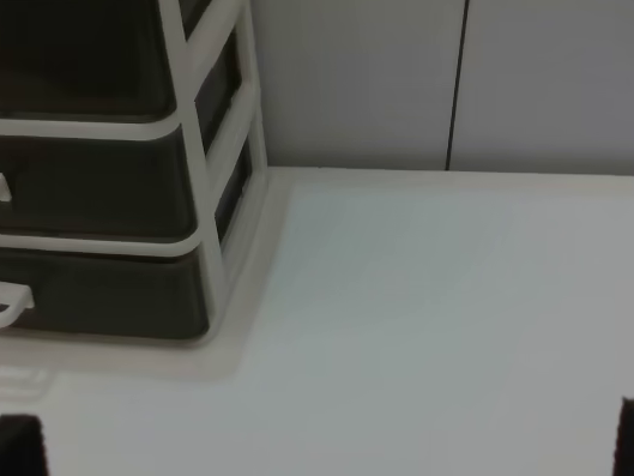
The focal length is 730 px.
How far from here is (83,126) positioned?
1.294 feet

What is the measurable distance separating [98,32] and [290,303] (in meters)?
0.251

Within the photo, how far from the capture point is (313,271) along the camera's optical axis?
56.6cm

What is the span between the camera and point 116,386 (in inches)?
19.16

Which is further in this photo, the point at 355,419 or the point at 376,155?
the point at 376,155

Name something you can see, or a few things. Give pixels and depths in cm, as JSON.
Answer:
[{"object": "drawer", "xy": [67, 291], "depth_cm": 47.6}]

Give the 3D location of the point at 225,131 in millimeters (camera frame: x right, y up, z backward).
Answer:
(-65, 77, -526)

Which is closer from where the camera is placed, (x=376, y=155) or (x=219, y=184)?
(x=219, y=184)

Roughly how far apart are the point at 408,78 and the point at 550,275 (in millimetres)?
205

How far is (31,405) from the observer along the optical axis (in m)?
0.475

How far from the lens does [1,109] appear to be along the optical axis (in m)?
0.393

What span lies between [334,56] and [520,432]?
339 millimetres

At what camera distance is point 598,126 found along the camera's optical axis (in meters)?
0.650

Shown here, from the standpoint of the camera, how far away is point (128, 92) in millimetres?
384

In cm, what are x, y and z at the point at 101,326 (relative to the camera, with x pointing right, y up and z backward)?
(-14.7, -6.1, -49.8)

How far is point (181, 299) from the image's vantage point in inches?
18.78

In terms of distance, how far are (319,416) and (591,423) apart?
0.176m
